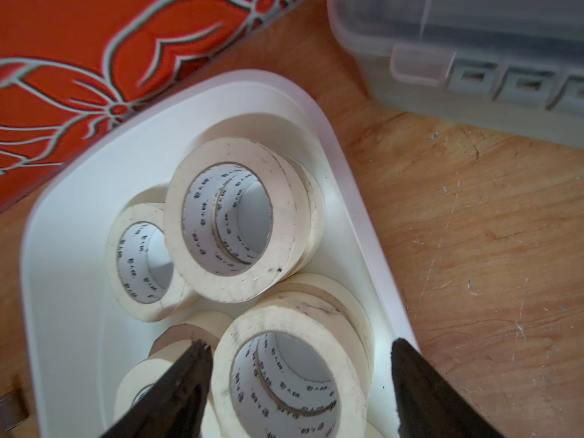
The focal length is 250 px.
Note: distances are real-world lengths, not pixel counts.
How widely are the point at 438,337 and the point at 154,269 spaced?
30.5cm

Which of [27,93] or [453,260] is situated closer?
[453,260]

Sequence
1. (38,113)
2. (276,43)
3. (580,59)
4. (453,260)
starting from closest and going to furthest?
1. (580,59)
2. (453,260)
3. (276,43)
4. (38,113)

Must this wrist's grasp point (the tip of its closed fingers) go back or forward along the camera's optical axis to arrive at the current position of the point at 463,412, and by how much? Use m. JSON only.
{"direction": "back", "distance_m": 0.035}

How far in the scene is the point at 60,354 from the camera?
0.261m

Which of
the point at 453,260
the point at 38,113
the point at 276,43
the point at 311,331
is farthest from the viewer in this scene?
the point at 38,113

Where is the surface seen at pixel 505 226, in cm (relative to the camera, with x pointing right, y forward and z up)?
(16.9, 18.9, -0.5)

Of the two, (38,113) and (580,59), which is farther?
(38,113)

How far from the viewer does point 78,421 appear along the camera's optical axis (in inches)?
10.21

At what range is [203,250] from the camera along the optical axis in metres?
0.214

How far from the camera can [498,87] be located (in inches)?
3.84

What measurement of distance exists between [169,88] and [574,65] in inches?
14.53

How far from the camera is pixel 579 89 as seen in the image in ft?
0.290

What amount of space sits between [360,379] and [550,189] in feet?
0.632

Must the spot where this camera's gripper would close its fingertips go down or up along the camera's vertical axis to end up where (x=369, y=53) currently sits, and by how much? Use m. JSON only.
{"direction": "up", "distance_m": 0.124}

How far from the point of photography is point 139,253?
299mm

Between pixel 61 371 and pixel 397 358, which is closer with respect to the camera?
pixel 397 358

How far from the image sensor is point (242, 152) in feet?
0.607

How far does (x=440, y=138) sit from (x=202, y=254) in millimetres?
222

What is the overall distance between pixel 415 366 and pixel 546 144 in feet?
0.687

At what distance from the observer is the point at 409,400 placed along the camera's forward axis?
81 millimetres

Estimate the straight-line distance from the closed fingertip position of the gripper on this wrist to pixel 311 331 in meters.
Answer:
0.073

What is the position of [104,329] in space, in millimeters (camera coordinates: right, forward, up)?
(-217, 294, -120)

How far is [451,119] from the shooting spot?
188 mm

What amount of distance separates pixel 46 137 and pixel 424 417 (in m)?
0.478

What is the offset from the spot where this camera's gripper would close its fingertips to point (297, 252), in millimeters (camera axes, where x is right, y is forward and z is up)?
(1, 89, 25)

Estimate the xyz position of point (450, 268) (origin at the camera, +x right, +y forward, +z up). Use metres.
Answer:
(0.133, 0.202, -0.038)
